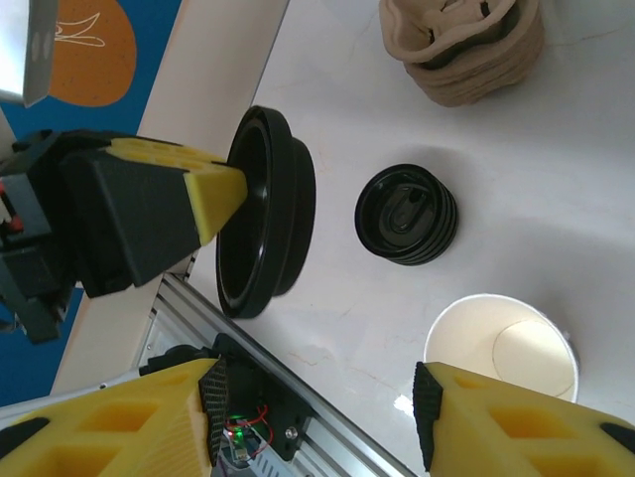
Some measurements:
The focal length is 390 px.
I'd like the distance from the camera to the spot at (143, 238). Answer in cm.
16.5 centimeters.
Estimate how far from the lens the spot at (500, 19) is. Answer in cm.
26.9 centimeters.
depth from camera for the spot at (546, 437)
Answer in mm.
64 millimeters.
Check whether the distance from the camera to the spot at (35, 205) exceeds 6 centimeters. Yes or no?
Yes.
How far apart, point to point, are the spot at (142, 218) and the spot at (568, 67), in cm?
37.0 centimeters.
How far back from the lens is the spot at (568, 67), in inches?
13.3 inches.
